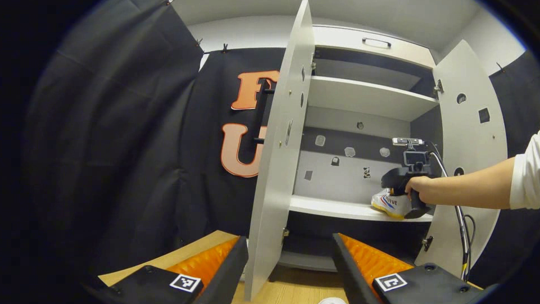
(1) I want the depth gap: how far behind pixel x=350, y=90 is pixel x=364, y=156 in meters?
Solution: 0.14 meters.
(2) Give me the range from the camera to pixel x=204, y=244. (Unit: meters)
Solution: 0.74 meters.
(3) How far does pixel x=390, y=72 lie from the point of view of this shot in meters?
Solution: 0.54 meters.
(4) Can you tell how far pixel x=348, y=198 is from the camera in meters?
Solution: 0.69 meters.
